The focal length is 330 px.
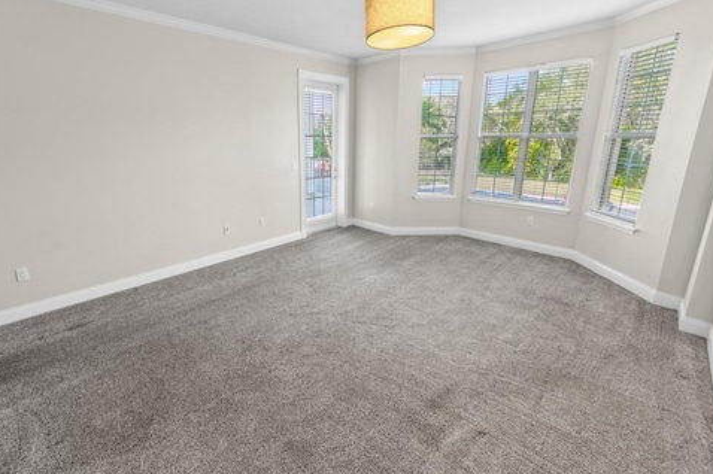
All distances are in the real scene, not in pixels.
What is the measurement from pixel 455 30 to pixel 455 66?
855mm

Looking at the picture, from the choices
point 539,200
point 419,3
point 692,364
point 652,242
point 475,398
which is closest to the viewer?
point 419,3

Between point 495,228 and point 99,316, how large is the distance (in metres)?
4.66

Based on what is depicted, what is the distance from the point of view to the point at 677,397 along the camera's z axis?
2.18m

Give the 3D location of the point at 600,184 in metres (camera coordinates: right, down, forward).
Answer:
(2.60, -0.61, 3.82)

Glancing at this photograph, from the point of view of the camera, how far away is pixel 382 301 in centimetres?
310

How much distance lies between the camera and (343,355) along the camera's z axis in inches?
93.1

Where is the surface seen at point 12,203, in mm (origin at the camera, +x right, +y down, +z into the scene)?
(-2690, -269, 2301)

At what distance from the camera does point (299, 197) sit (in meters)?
4.60

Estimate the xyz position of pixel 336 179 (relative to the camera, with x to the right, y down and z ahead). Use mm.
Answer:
(-368, -964, 5249)

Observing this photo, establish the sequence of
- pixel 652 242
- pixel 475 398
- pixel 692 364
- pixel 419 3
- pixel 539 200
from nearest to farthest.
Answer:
pixel 419 3 < pixel 475 398 < pixel 692 364 < pixel 652 242 < pixel 539 200

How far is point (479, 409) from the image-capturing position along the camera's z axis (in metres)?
2.00

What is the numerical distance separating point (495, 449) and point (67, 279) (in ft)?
11.2

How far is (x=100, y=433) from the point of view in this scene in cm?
166

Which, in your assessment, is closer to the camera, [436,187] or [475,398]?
[475,398]

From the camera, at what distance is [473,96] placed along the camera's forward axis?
4489 mm

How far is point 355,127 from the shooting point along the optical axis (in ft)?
16.6

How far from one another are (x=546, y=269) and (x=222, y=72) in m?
4.21

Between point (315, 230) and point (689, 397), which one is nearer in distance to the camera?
point (689, 397)

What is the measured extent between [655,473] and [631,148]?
9.64ft

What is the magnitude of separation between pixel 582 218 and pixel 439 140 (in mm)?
1950

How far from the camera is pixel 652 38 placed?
307cm
